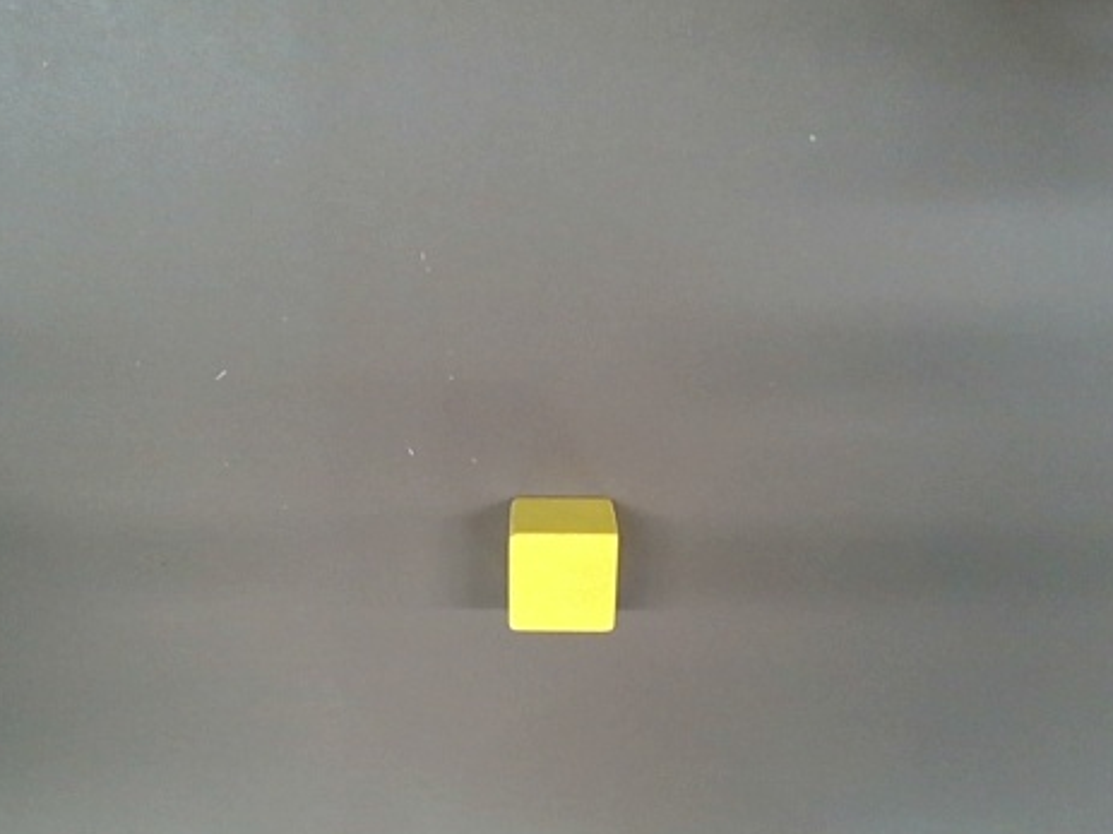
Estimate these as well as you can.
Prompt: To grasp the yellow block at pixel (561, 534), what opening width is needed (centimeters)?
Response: Approx. 4.7 cm

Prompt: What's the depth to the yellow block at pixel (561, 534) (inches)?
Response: Approx. 16.4 in

